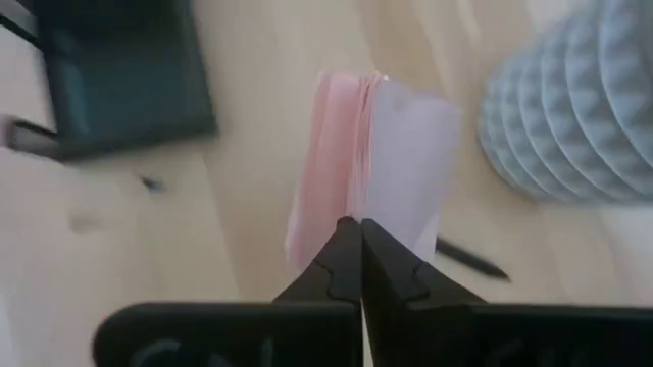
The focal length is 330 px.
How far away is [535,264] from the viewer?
250 mm

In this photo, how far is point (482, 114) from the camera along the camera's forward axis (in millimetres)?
256

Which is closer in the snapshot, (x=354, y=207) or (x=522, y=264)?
(x=354, y=207)

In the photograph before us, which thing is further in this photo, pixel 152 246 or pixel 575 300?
pixel 575 300

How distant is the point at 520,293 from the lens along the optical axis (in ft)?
0.808

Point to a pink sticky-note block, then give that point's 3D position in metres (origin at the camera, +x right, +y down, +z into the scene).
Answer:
[352, 153], at (0.011, -0.012, 0.127)

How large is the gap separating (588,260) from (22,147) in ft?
1.244

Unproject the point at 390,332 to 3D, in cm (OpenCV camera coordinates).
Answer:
(1.4, 3.1, 7.0)

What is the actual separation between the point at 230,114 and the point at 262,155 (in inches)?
1.48

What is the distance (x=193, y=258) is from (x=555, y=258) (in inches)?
10.49

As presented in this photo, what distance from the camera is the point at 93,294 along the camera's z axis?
0.707ft

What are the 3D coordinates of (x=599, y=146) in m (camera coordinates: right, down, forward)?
(0.143, -0.020, 0.171)

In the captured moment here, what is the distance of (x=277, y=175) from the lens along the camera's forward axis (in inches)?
9.33

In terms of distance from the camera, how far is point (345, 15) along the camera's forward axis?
0.840 ft

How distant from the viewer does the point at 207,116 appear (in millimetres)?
216

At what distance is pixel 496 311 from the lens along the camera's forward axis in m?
0.036

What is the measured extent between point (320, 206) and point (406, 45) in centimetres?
18.5

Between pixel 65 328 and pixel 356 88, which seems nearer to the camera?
pixel 356 88
